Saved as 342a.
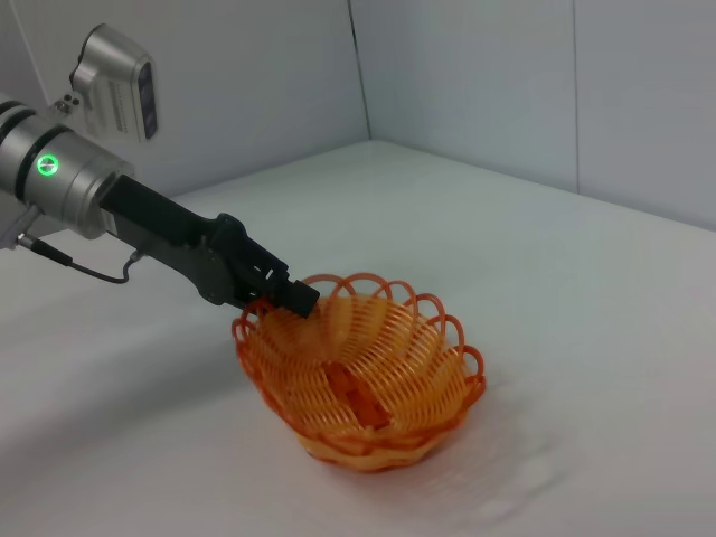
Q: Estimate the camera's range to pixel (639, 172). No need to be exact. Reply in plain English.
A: It's 59cm away.
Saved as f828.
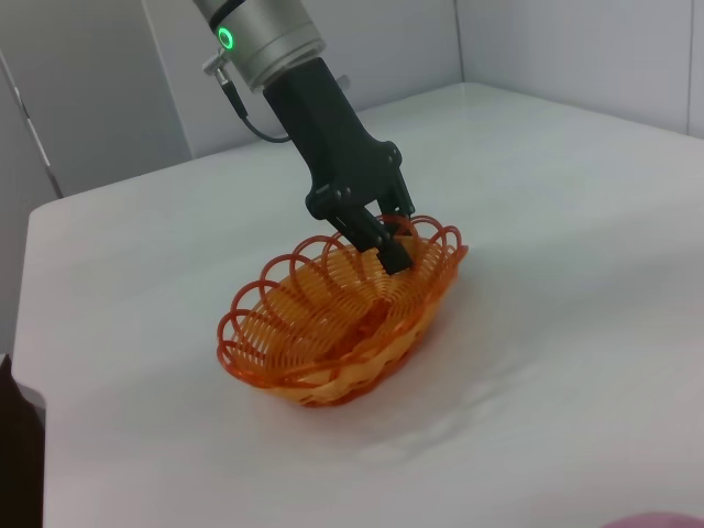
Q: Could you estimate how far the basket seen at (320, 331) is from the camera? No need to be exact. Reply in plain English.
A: 42cm or so.
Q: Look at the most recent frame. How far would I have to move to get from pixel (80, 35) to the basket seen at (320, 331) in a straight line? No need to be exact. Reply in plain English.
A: My estimate is 84cm.
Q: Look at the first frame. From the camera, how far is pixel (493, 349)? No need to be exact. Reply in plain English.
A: Looks like 43cm.
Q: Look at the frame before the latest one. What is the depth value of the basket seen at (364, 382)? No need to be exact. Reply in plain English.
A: It's about 41cm away.
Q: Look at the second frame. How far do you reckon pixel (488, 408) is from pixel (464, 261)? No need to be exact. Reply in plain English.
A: Straight line: 16cm.
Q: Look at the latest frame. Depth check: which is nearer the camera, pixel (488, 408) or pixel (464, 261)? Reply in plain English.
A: That's pixel (488, 408).
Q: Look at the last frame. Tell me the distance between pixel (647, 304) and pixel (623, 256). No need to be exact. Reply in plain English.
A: 6cm or so.
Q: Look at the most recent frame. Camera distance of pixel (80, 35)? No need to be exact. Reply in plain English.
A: Close to 104cm.
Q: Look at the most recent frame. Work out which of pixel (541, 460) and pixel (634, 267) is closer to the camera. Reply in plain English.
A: Pixel (541, 460) is nearer the lens.
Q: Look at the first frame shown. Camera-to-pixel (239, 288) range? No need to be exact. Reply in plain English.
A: That's 41cm.
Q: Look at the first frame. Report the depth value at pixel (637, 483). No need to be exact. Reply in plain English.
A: Roughly 31cm.
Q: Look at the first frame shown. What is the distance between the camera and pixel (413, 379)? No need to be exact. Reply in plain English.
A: Around 39cm.
